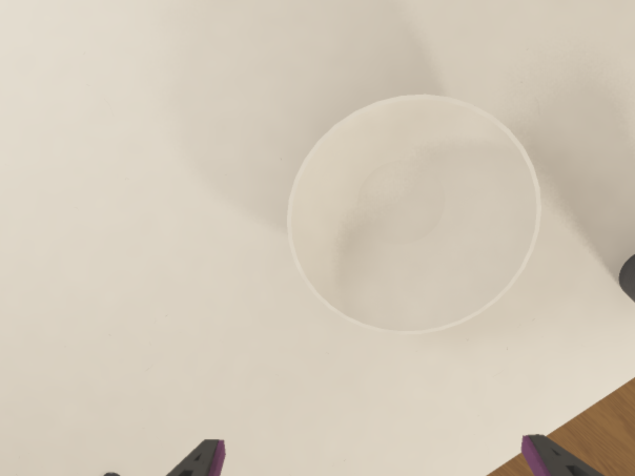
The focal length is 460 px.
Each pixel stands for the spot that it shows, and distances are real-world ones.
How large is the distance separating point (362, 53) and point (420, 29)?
0.045m

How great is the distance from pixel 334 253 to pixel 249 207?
8.2 centimetres

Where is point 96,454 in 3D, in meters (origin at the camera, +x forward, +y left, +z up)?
(0.483, 0.232, -0.227)

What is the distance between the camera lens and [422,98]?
11.61 inches

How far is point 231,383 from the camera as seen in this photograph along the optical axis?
1.468 ft

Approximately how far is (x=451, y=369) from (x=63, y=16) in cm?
43.7

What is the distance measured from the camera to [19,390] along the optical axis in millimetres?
458

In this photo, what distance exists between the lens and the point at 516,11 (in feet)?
1.084

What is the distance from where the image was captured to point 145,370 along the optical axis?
445 mm

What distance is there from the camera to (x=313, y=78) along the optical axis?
35.0 centimetres

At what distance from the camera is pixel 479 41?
0.338 metres

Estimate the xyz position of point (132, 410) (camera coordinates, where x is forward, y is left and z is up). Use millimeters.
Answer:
(462, 185, -173)

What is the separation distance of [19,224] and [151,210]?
119mm

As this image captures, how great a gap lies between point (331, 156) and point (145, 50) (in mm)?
162

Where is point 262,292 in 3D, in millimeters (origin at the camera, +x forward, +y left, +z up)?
(413, 50, -49)

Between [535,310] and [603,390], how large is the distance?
0.113 metres

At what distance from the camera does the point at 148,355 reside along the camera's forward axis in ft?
1.442

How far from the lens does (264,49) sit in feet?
1.129
